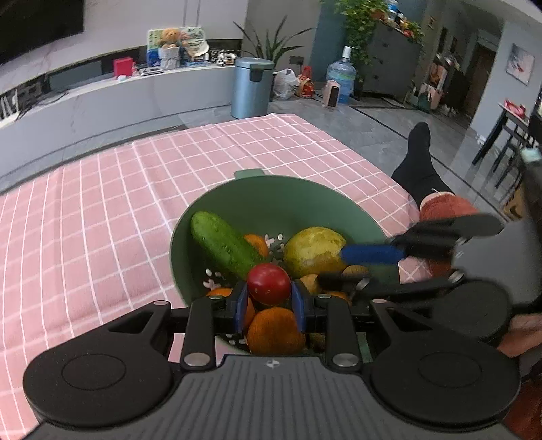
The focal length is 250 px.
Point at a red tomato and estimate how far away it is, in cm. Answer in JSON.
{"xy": [269, 284], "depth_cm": 13.9}
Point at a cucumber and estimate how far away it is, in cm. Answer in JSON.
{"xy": [224, 244], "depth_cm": 20.2}
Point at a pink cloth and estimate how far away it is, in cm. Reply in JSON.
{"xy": [102, 210], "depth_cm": 30.0}
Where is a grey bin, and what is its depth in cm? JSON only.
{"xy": [252, 88], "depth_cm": 133.2}
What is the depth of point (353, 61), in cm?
203.7
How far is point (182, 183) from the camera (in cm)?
36.2
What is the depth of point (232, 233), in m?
0.21
